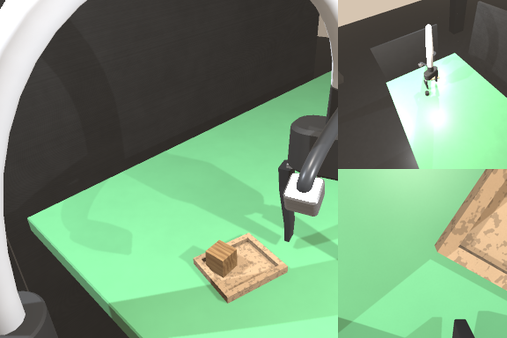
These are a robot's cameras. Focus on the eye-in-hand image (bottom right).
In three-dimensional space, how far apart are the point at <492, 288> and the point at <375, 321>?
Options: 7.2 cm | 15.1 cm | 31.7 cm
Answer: 7.2 cm
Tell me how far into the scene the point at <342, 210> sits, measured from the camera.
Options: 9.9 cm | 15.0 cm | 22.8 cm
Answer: 15.0 cm
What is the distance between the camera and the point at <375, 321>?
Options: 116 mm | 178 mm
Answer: 178 mm
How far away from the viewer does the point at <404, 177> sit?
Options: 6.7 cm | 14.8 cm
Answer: 14.8 cm
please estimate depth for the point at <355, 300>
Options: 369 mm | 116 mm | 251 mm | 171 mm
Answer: 171 mm
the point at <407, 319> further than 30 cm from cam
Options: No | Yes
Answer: No
